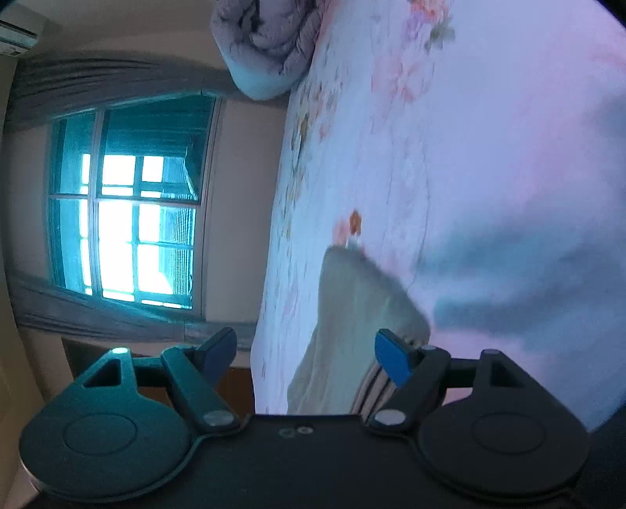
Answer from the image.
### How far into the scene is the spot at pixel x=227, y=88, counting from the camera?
I'd say 1.49 meters.

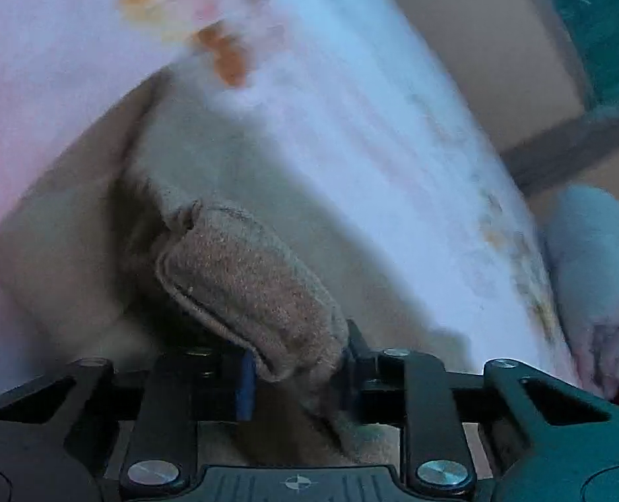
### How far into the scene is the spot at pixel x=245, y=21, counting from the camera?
I'd say 0.37 meters.

